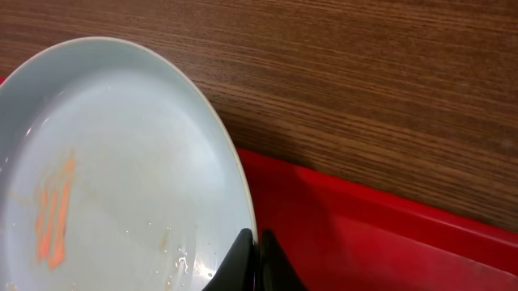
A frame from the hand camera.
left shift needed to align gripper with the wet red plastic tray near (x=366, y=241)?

no

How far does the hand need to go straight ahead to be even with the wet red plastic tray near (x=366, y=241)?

1.7 cm

